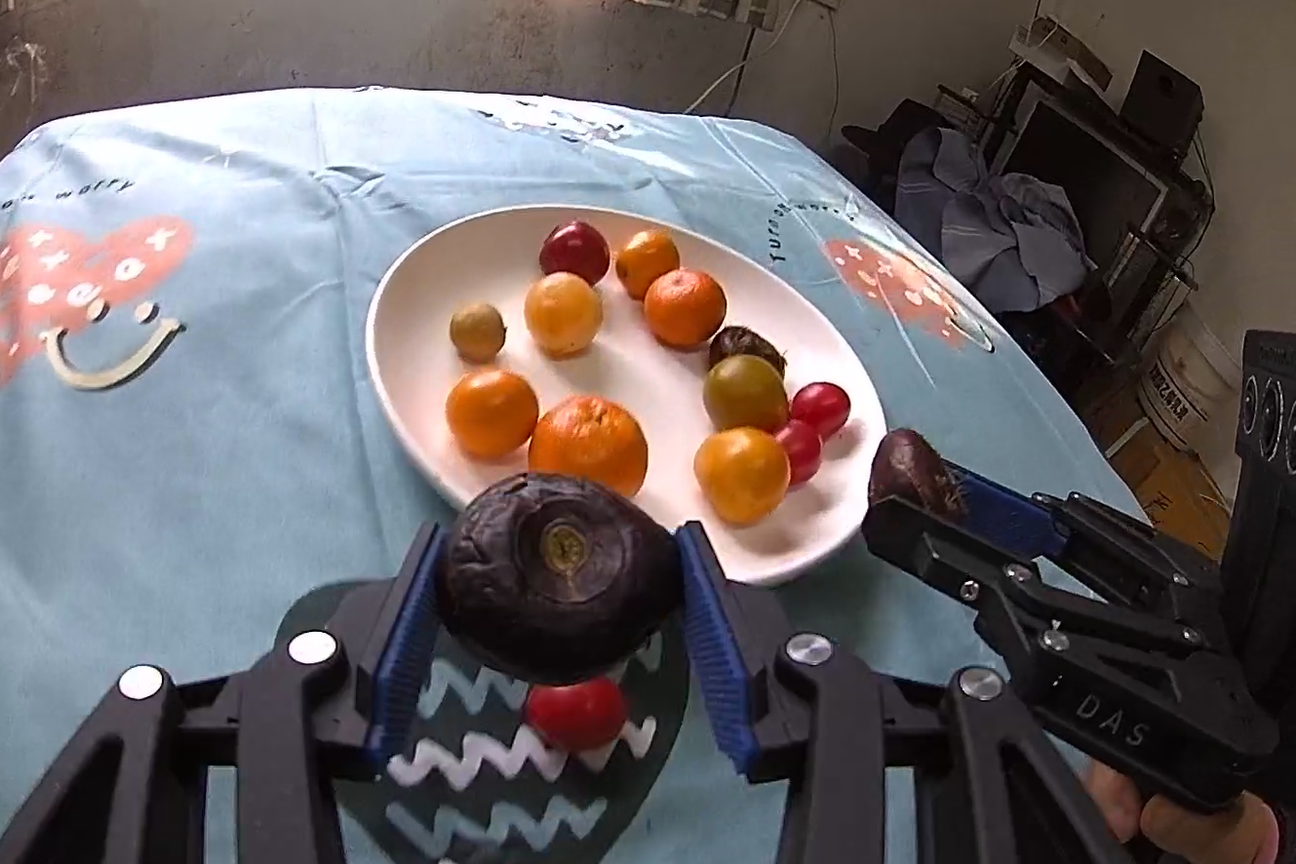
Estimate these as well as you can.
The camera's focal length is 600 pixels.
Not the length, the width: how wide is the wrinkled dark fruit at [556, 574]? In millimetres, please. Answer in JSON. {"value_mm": 41}
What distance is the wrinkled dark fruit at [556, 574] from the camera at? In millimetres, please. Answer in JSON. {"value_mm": 103}
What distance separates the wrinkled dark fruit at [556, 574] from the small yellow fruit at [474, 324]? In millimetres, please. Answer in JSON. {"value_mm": 185}
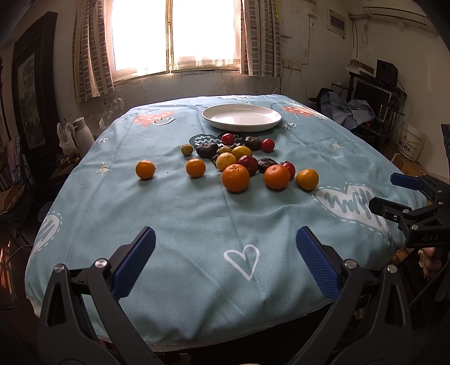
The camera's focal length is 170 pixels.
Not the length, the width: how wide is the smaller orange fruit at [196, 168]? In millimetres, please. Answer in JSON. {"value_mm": 36}
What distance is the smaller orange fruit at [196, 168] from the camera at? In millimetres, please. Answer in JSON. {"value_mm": 305}
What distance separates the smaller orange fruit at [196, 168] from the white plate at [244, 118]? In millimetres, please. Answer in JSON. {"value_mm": 335}
